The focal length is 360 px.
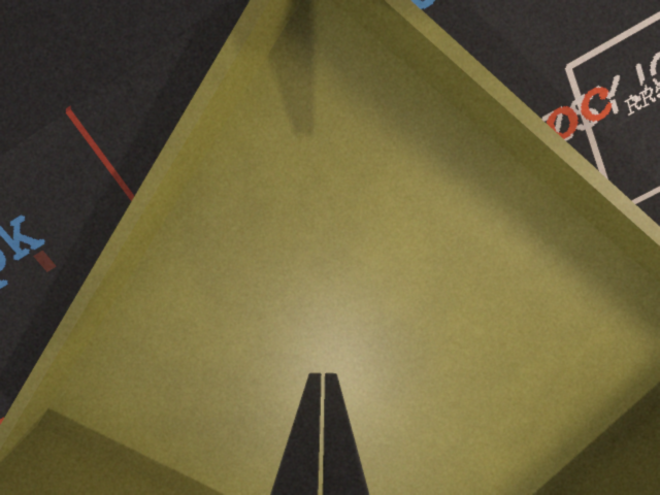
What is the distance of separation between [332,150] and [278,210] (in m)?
0.04

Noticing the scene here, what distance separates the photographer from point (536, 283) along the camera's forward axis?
7.50 inches

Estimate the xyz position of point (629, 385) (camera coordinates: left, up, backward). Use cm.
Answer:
(-17.6, -8.1, -21.2)

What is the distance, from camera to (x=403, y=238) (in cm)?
18.1

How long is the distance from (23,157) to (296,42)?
0.14m

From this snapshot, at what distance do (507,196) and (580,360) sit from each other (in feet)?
0.36

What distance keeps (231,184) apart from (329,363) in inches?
4.31

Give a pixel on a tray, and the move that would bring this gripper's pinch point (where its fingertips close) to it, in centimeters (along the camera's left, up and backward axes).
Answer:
[362, 271], offset (-1.9, 2.6, -8.1)

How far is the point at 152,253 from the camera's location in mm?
179

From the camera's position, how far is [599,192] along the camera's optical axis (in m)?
0.14

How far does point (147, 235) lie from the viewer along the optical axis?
0.16 meters

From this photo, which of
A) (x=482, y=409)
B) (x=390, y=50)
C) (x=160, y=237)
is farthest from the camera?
(x=482, y=409)

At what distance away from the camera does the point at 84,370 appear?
196 mm

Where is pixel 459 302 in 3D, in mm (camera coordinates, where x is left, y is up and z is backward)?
(-69, -29, -192)

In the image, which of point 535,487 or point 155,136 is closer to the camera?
point 155,136

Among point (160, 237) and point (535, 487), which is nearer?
point (160, 237)

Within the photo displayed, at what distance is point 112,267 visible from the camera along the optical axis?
5.72 inches

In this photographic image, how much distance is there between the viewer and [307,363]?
20.0 centimetres
